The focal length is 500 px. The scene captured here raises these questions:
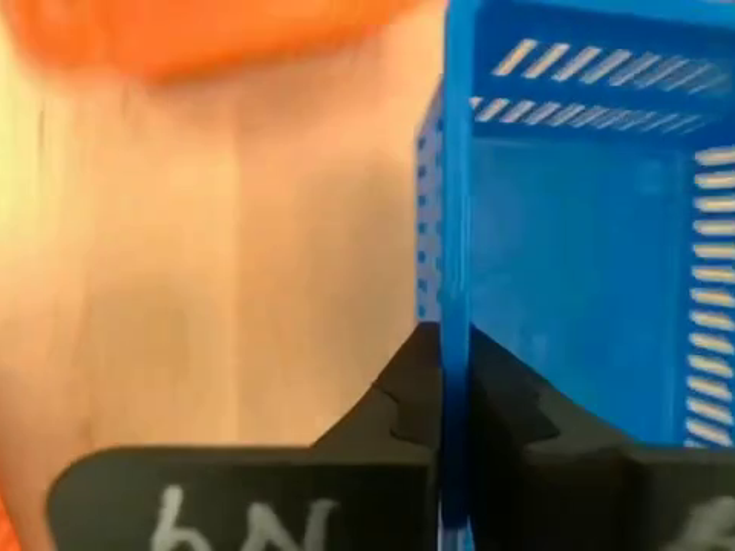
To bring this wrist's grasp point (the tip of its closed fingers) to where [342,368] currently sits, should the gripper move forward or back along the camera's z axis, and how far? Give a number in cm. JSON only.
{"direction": "forward", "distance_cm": 7.0}

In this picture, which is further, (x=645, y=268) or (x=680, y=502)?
(x=645, y=268)

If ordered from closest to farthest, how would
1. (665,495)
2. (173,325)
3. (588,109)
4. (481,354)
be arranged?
(665,495), (481,354), (588,109), (173,325)

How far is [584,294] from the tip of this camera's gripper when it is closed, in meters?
0.084

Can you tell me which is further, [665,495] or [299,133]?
[299,133]

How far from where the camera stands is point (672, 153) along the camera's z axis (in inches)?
6.61

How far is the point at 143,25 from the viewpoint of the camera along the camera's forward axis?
0.158 metres

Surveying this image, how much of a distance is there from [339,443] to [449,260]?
0.111ft

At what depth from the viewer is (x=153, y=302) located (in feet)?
0.542

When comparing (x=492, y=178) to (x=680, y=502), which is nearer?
(x=680, y=502)

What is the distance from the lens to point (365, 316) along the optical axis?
0.180m

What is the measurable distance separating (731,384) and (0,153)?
242mm

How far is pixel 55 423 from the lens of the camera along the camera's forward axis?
0.160m

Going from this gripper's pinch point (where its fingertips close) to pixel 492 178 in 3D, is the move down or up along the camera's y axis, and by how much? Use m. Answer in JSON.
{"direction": "up", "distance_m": 0.051}

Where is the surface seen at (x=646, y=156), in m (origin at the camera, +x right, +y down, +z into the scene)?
(0.097, -0.041, 0.167)

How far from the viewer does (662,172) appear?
16.8cm

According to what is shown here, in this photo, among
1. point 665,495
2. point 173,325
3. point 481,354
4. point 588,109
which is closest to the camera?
point 665,495

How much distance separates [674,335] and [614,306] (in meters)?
0.026

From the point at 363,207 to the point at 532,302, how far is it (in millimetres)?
67

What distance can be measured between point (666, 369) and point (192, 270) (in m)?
0.169

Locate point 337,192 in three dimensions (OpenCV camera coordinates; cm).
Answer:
(-1.0, -2.9, 17.7)

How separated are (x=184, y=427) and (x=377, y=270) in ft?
0.277

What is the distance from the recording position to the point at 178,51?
0.161m

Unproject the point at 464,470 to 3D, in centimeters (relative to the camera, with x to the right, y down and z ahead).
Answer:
(1.5, 3.0, 7.7)

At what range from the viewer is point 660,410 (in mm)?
174

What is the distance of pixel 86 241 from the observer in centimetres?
16.0

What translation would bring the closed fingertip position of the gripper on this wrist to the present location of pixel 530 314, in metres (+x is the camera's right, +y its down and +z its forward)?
(0.039, -0.006, 0.056)
